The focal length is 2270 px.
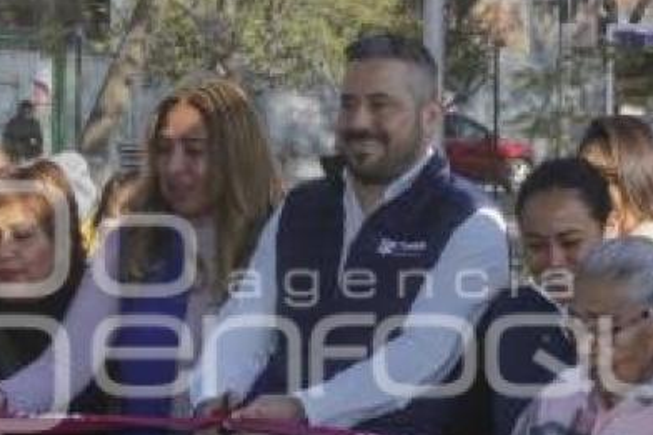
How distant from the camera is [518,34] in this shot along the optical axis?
1727 inches

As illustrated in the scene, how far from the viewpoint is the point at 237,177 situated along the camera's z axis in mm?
5203

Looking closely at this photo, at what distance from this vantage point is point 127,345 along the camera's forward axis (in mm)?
5194

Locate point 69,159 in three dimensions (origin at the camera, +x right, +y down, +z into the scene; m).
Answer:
(-0.76, -0.17, 6.65)

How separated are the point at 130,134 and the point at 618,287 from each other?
2447cm

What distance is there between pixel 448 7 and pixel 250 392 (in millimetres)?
35058

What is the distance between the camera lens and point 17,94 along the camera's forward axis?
2852 centimetres

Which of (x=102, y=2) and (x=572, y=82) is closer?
(x=572, y=82)

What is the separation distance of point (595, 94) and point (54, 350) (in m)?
24.1

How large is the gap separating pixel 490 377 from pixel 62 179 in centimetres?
124

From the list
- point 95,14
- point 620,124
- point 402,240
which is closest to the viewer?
point 402,240

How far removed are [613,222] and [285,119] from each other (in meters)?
26.8

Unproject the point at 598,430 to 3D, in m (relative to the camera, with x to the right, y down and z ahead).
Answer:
(0.54, 0.42, 4.52)

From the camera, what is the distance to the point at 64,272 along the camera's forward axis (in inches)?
207

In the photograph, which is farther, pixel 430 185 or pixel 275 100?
pixel 275 100

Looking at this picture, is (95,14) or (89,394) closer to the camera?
(89,394)

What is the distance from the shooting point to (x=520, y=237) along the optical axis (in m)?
5.39

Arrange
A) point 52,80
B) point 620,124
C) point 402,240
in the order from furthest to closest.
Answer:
1. point 52,80
2. point 620,124
3. point 402,240

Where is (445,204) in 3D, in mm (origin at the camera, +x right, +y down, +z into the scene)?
(255, -28, 4876)

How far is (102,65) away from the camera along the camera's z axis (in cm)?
3216

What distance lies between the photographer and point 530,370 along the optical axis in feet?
15.7

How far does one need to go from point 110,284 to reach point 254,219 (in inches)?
14.2

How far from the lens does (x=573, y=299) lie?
14.9 ft
